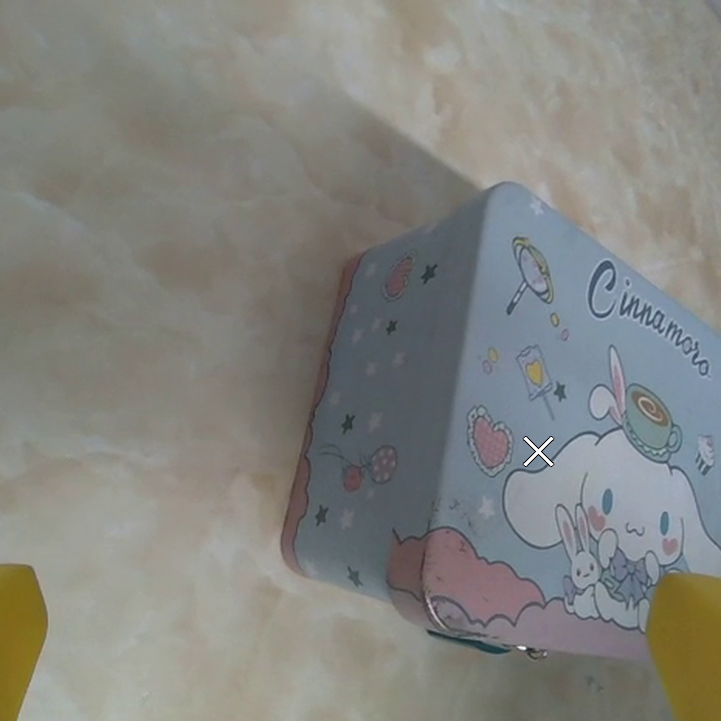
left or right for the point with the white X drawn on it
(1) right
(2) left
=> (1) right
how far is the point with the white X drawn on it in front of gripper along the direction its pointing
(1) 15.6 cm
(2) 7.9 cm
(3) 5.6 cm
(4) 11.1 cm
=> (2) 7.9 cm
